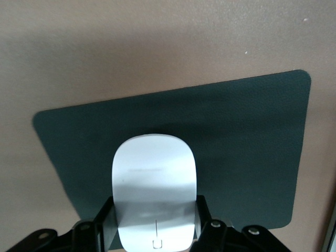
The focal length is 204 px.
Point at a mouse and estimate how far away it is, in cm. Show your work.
Pixel: (155, 191)
Endpoints: (112, 192), (196, 192)
Size in the image = 196 − 112 = 84 px
Physical size ≈ 6.1 cm
Depth = focal length × physical size ÷ size in the image = 204 × 6.1 ÷ 84 = 14.8 cm
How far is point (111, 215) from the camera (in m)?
0.139
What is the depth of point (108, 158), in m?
0.170
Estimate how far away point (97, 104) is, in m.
0.150
